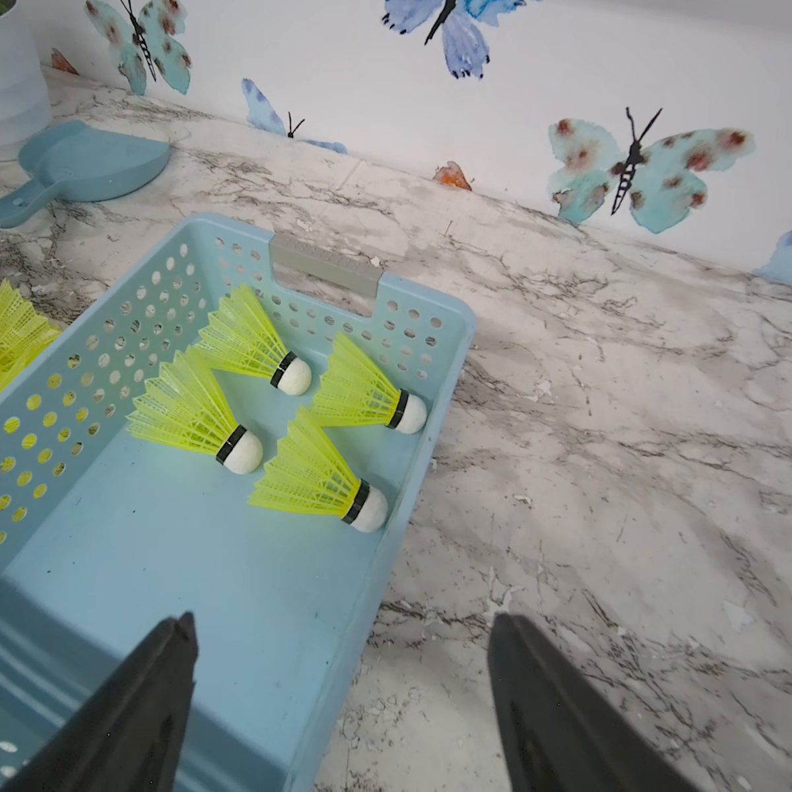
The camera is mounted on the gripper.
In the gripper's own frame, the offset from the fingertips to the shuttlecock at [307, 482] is 14 millimeters to the left, 67 millimeters down and 142 millimeters forward.
